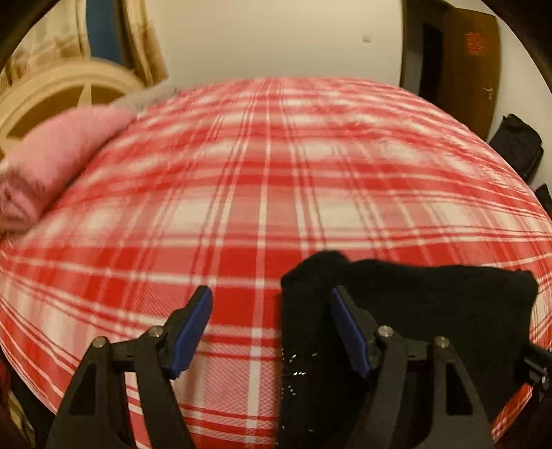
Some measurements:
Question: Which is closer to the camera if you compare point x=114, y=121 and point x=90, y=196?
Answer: point x=90, y=196

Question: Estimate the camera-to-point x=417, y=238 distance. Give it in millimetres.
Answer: 175

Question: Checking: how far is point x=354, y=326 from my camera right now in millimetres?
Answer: 79

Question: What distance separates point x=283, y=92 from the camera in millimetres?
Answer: 608

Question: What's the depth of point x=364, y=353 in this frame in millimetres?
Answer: 65

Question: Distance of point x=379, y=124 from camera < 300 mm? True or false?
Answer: False.

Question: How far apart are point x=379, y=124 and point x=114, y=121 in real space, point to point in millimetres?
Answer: 753

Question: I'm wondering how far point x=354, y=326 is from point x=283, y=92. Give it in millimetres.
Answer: 749

